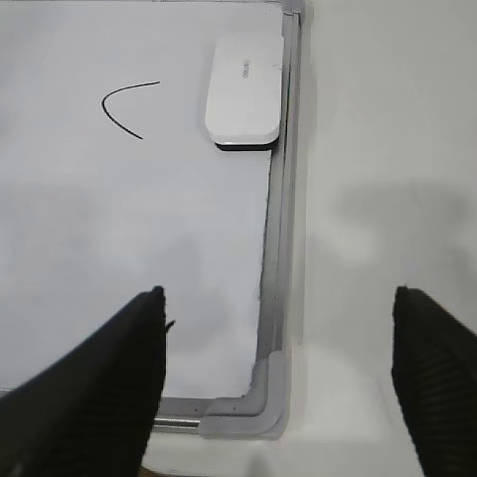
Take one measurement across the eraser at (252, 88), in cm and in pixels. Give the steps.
Physical size ≈ 6.1 cm
Edges: (209, 87), (281, 90)
Size in pixels = √((281 - 209)² + (90 - 87)²) = 72 px
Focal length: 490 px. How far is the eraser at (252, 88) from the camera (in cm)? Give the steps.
Depth = focal length × physical size / size in pixels = 490 × 6.1 / 72 = 41.5 cm
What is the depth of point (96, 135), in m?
0.424
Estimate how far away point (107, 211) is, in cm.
38.0
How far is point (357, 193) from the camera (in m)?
0.393
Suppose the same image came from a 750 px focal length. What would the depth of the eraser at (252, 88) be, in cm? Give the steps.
Depth = focal length × physical size / size in pixels = 750 × 6.1 / 72 = 63.5 cm
